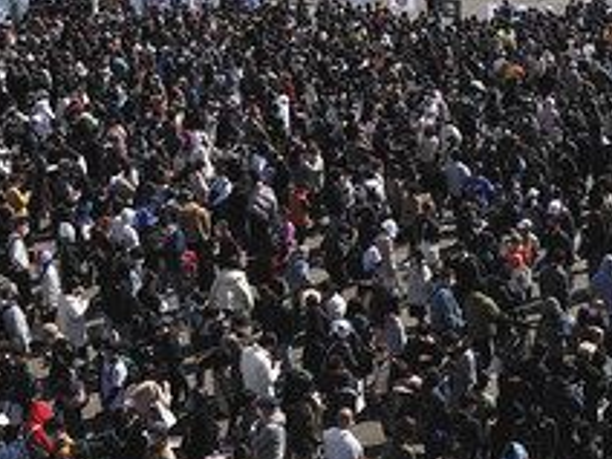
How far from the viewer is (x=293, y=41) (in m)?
30.0

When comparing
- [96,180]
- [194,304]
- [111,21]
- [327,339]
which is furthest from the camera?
[111,21]

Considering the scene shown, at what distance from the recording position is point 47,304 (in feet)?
52.3

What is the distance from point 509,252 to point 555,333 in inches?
92.1

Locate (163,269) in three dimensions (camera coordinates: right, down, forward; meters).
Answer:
(-1.56, 0.44, 16.99)

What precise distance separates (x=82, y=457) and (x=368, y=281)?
5042 mm

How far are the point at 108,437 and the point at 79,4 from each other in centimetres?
2570

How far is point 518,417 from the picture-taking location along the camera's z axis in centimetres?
1156

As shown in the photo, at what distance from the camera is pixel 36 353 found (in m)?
15.8

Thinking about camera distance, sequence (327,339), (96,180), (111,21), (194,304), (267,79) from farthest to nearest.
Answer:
1. (111,21)
2. (267,79)
3. (96,180)
4. (194,304)
5. (327,339)

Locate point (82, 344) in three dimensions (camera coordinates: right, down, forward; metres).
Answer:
(-2.21, 1.14, 15.50)

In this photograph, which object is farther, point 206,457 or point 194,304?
point 194,304

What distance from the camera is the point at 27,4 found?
38.8m

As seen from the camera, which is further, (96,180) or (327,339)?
(96,180)

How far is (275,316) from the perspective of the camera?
14.3 meters

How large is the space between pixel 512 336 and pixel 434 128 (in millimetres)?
7514

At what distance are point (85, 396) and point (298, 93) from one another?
454 inches

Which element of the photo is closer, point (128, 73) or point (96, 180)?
point (96, 180)

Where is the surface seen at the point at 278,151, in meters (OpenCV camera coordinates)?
(-0.38, -1.11, 21.43)

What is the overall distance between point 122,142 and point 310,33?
412 inches

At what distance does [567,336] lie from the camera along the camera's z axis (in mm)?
13219

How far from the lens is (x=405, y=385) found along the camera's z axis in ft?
39.5

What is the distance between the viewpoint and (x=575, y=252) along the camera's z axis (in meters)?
17.9
